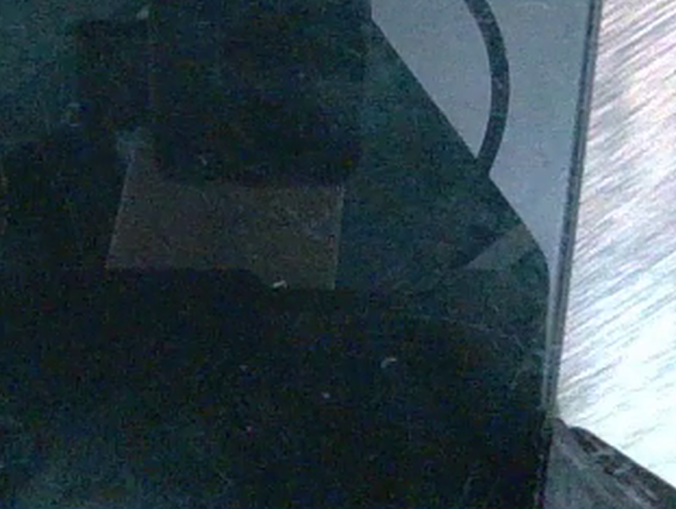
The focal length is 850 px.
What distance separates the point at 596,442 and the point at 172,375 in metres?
0.044

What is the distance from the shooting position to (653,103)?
0.096 m

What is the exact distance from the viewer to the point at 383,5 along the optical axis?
0.084 m

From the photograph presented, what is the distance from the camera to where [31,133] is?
81mm

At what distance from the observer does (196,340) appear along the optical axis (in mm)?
87

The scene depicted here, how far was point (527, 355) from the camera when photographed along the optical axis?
3.66 inches

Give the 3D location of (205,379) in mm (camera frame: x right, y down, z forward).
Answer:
(-14, 13, 88)

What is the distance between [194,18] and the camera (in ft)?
0.266

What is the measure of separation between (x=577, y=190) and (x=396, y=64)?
23mm

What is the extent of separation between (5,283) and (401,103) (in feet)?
0.144

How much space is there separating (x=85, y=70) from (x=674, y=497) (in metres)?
0.067

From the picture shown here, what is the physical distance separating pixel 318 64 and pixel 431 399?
0.036m

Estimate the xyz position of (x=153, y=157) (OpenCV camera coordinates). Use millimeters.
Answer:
(-18, -10, 83)

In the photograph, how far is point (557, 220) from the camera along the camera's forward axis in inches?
3.57

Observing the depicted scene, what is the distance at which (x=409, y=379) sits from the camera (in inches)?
3.60

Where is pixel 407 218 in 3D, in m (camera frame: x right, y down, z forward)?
(0.007, -0.004, 0.088)

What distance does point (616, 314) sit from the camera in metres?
0.101

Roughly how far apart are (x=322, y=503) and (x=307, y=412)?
0.010 meters
